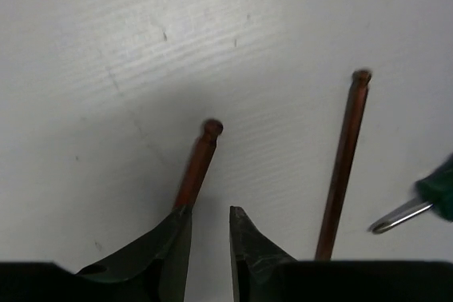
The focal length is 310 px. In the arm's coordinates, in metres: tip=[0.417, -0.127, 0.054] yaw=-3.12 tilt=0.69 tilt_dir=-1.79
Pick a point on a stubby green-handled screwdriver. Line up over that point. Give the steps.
Stubby green-handled screwdriver: at (451, 191)
Going straight down, the gripper lands at: (200, 194)
Gap right in the image ≈ 0.153 m
Gap up in the image ≈ 0.000 m
Image right, in the arm's axes = (cos(yaw), sin(yaw)) = (cos(-3.12), sin(-3.12)) = (-1.000, -0.022)
Image up, in the arm's axes = (-sin(yaw), cos(yaw)) = (0.022, -1.000)
Move = gap right × image right + gap up × image up = 0.153 × (-1.000, -0.022) + 0.000 × (0.022, -1.000) = (-0.153, -0.003) m
Target = tip + move = (0.417, -0.127) + (-0.153, -0.003) = (0.264, -0.130) m
Distance to move = √((-0.153)² + (-0.003)²) = 0.153 m
Lined up to begin with (within 0.02 m)? 0.153 ≥ 0.02, so no
